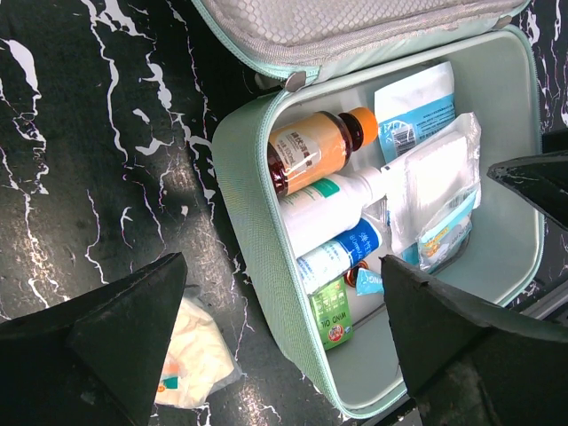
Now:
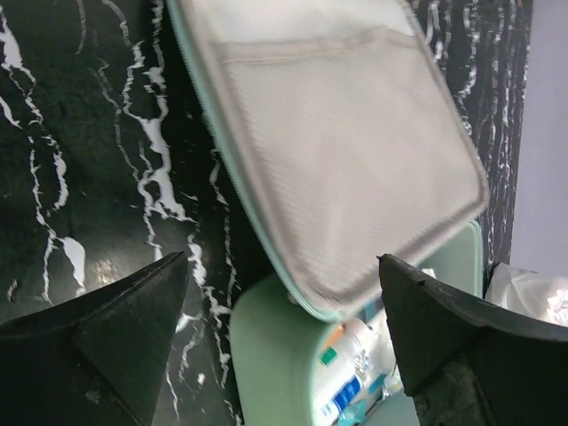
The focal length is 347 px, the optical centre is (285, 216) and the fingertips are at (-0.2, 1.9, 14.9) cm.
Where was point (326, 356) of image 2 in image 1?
[323, 187]
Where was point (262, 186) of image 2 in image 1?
out of view
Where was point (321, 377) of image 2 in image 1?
[317, 206]
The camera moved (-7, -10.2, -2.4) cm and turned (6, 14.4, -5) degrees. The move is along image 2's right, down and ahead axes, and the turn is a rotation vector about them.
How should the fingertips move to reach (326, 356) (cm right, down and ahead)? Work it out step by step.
Match in image 1: (323, 187)
Lens distortion: small
With the camera's turn undone = (323, 187) rotated by (-6, -14.4, 5) degrees = (236, 223)
Shift in y = 223 - 356 = -133 px
Pixels from centre = 223 - 216 = 7 px
Depth = (focal length * move down - pixels from centre * move ahead) / shift = (347 * (-10.2) - 7 * (-2.4)) / (-133) = (-3539.4 - (-16.8)) / (-133) = -3522.6 / (-133) = 26.5 cm
Right of the camera = (x - centre x) * depth / focal length = (326 - 285) * 26.5 / 347 = 3.1 cm
Down from the camera = (y - centre y) * depth / focal length = (356 - 216) * 26.5 / 347 = 10.7 cm
Offset = (right, down, depth) - fingertips = (3.1, 10.7, 26.5) - (-0.2, 1.9, 14.9) = (3.3, 8.8, 11.6) cm
Would closing now pinch that exact spot? no
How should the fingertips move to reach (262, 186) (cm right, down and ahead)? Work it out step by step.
Match in image 1: out of view, so can't triangulate
Depth ≈ 17.2 cm
Right of the camera = (x - centre x) * depth / focal length = (262 - 285) * 17.2 / 347 = -1.1 cm
Down from the camera = (y - centre y) * depth / focal length = (186 - 216) * 17.2 / 347 = -1.5 cm
Offset = (right, down, depth) - fingertips = (-1.1, -1.5, 17.2) - (-0.2, 1.9, 14.9) = (-0.9, -3.4, 2.3) cm
Would closing now pinch that exact spot? no
